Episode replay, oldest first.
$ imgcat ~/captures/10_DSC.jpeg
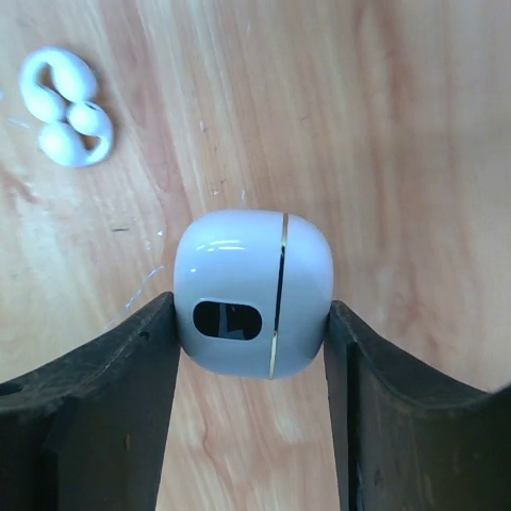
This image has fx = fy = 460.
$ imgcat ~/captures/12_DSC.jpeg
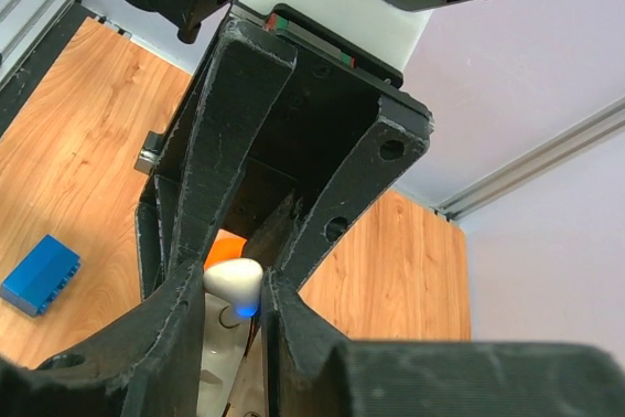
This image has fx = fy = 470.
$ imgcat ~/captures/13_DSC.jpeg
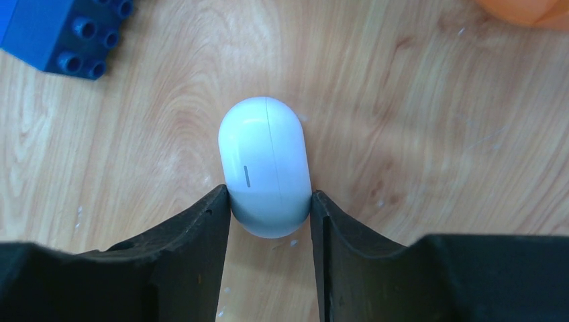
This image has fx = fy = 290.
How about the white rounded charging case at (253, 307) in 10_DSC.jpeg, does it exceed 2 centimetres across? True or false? true
